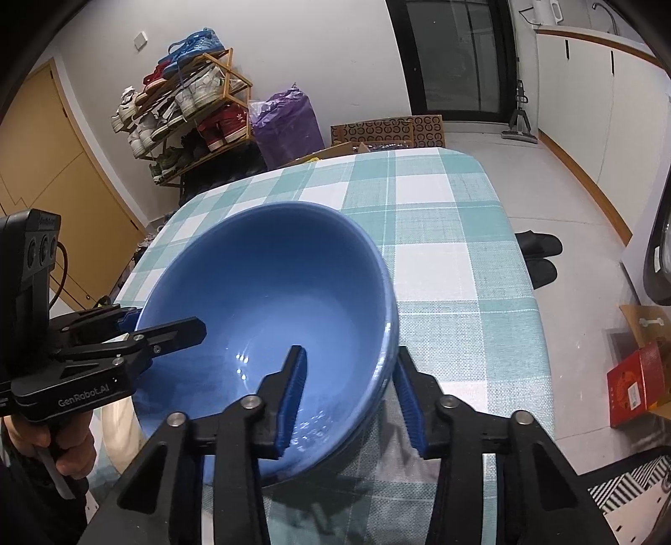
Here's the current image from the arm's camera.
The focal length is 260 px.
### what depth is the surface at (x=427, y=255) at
25 cm.

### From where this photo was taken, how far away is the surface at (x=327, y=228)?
Roughly 15 cm.

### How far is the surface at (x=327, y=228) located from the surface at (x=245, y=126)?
Around 102 cm, point to point.

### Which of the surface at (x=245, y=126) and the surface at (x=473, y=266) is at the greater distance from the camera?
The surface at (x=245, y=126), it's more distant.

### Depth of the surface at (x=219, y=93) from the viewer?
69 cm or so.

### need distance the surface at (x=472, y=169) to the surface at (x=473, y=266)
roughly 20 cm

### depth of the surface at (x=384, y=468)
I'd estimate 14 cm.

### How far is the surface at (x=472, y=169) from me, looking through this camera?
Depth: 33 cm.

